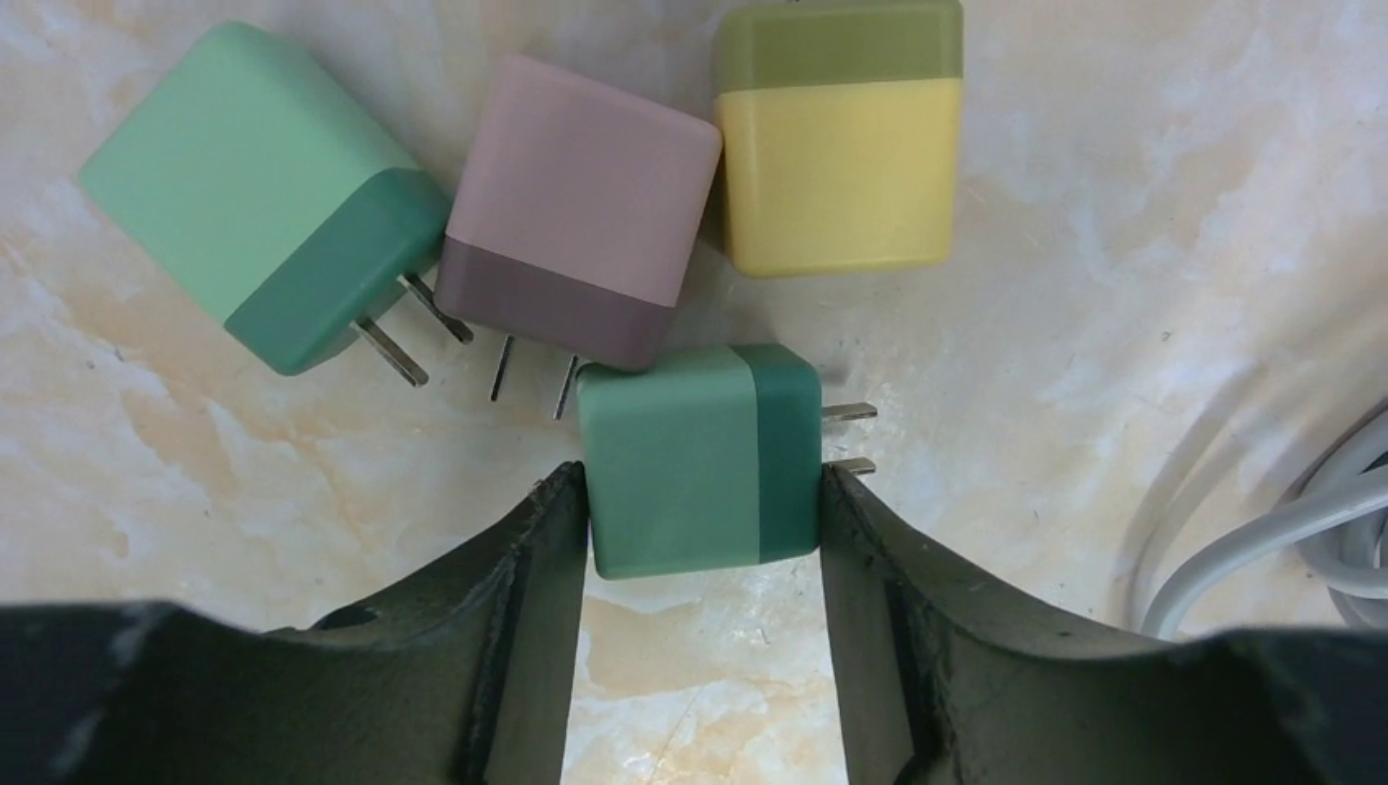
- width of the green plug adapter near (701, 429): 4.4 centimeters
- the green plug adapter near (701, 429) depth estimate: 12.8 centimeters
